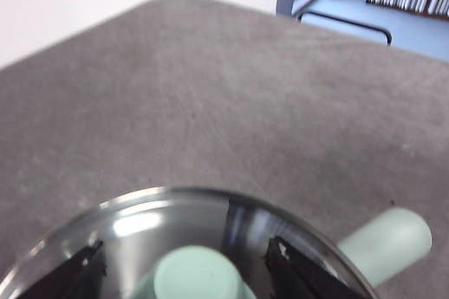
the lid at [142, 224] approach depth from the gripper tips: 0.073 metres
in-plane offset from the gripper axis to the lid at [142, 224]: left by 0.024 metres; down by 0.033 metres
